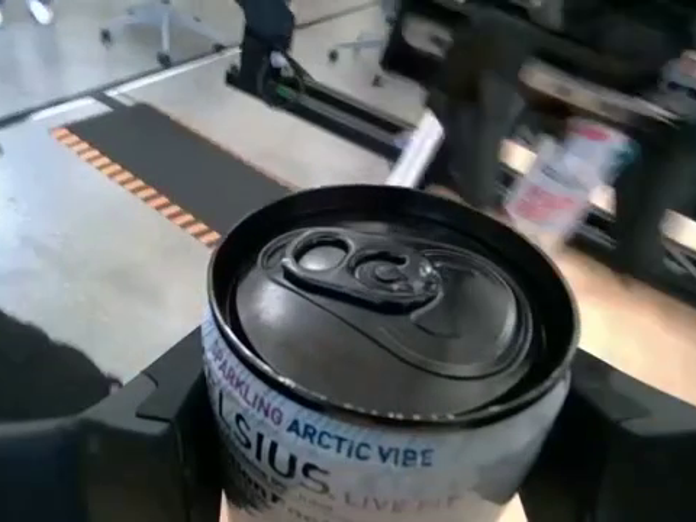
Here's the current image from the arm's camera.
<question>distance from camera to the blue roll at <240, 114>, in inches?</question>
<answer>Not visible</answer>
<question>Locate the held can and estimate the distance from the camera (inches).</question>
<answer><389, 355>, 2.6in</answer>
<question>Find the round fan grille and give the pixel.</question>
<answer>Round fan grille not found</answer>
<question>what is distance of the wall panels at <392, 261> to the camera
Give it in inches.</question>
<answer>Wall panels not found</answer>
